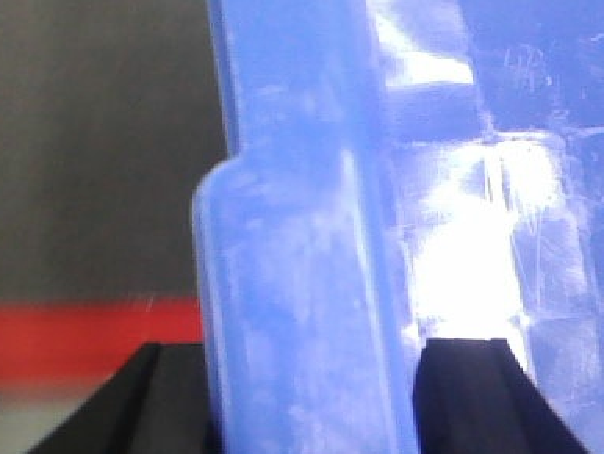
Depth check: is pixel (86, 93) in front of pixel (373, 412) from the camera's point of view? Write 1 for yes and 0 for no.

0

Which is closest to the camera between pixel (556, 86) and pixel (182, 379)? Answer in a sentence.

When pixel (556, 86) and pixel (182, 379) are compared by distance to the camera, the closer is pixel (182, 379).

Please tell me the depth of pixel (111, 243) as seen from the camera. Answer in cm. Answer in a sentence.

Seen from the camera, pixel (111, 243) lies at a depth of 39.9 cm.

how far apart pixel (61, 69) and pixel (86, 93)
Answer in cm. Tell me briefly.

Going straight from pixel (61, 69) to pixel (86, 93) covers 2.1 cm.

